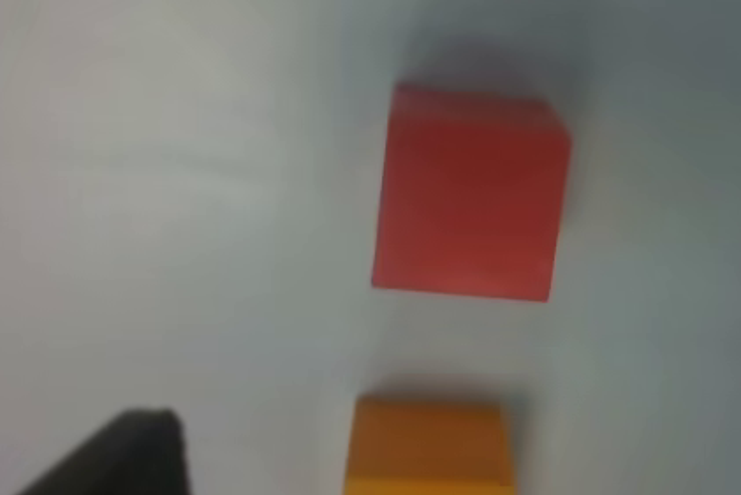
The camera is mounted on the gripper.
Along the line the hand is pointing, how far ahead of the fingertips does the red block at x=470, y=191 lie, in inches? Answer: ~4.6 in.
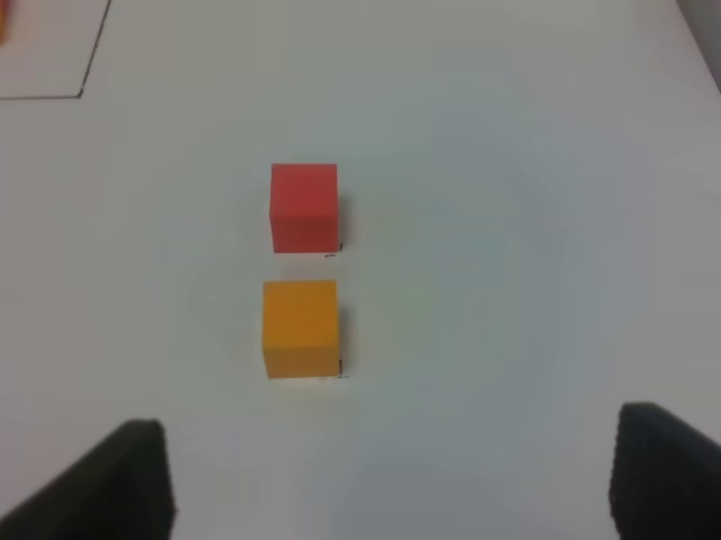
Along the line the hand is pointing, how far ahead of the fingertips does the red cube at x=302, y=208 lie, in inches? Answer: ~11.6 in.
